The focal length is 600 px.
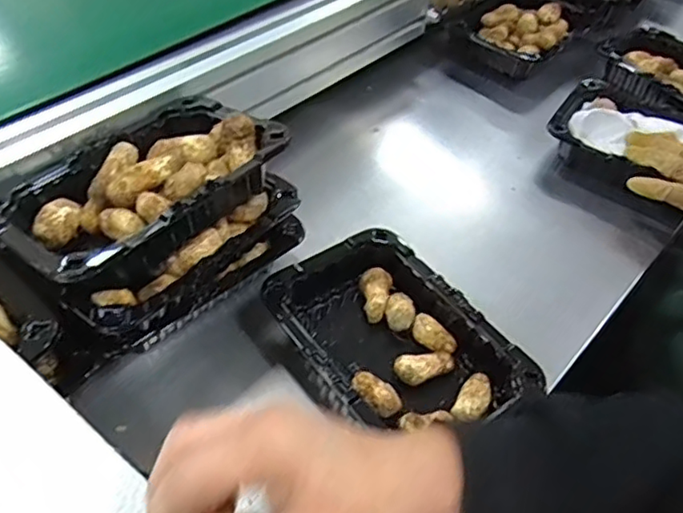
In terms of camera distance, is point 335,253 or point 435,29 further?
point 435,29

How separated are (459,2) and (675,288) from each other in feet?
1.37

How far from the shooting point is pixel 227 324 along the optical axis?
1.531ft

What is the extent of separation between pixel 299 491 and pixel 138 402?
21.7 cm

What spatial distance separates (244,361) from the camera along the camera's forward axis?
0.45m

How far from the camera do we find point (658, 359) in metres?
0.54

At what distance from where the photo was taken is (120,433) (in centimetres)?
40.2

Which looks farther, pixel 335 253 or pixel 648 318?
pixel 648 318

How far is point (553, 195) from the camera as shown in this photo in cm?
60.2

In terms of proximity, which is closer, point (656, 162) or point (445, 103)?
point (656, 162)

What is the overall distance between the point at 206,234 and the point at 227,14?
1.01m

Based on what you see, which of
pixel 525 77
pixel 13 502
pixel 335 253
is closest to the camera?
pixel 13 502

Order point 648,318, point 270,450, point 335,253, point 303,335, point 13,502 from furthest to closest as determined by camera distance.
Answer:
point 648,318 > point 335,253 > point 303,335 > point 13,502 > point 270,450

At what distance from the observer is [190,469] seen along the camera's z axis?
0.25m

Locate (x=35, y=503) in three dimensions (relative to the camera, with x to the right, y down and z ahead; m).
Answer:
(-0.160, 0.129, 0.314)

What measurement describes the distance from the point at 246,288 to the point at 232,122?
0.14m

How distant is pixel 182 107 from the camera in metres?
0.47

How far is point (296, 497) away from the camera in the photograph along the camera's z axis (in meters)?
0.24

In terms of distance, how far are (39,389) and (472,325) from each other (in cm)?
28.7

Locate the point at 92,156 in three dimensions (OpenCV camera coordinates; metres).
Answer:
(-0.180, -0.072, 0.433)

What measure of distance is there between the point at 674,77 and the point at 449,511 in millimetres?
661

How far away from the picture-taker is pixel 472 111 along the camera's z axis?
67.9 centimetres

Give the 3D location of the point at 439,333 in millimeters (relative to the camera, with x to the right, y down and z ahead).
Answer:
(74, 58, 453)
